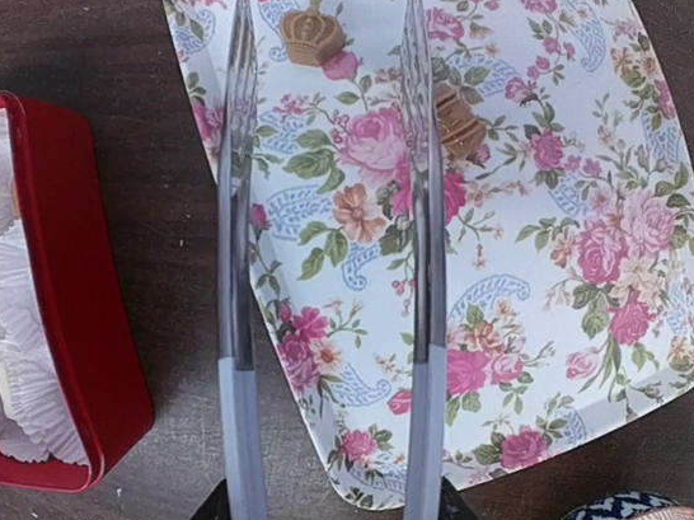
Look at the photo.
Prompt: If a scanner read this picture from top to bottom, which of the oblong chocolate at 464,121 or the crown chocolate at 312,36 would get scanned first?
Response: The crown chocolate.

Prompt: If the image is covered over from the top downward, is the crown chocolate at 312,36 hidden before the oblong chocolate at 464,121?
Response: Yes.

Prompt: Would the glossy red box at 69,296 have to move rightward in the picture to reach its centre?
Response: Yes.

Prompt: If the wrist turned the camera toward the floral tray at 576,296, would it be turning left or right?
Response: Right.

